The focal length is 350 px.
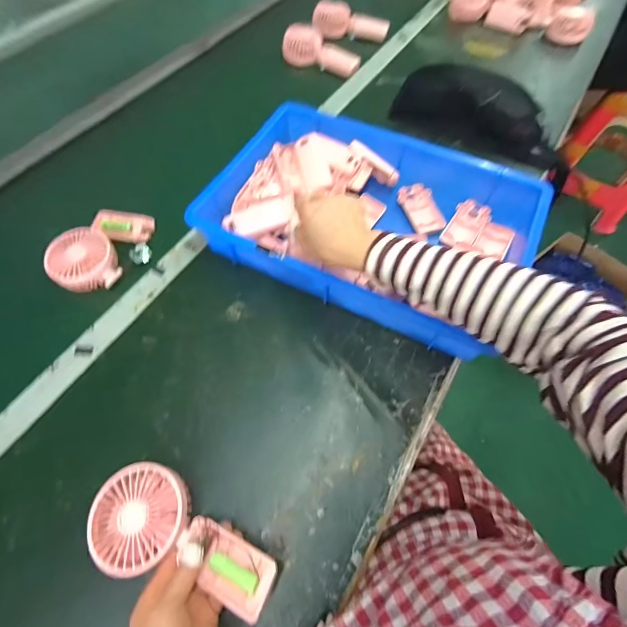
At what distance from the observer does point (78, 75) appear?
1134 millimetres

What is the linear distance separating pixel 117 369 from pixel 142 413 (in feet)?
0.235

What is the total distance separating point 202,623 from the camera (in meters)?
0.299

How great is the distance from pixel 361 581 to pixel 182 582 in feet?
0.572

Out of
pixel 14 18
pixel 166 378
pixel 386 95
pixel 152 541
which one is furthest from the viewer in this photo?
pixel 14 18

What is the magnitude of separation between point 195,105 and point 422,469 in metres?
0.899

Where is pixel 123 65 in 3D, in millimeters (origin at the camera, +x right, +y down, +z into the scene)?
(-653, -853, 1199)

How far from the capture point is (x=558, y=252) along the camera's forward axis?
1.192 m

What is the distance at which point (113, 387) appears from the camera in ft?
1.438

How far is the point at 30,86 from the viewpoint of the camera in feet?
3.443

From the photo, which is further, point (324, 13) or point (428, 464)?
point (324, 13)

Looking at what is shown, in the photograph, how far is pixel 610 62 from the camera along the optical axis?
1.212 m

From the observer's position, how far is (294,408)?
0.419 metres

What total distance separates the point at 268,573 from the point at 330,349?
246 mm

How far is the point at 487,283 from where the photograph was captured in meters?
0.312

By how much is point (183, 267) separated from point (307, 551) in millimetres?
403

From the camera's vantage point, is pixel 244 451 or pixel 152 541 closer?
pixel 152 541

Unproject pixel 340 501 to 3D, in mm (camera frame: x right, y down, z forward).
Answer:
(29, 204, 379)

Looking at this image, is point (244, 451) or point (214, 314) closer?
point (244, 451)

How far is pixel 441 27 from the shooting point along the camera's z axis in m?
0.873

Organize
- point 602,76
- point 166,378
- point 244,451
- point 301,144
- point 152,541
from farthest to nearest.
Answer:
point 602,76 → point 301,144 → point 166,378 → point 244,451 → point 152,541

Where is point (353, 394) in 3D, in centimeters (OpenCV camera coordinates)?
(5.0, 10.0, 43.2)
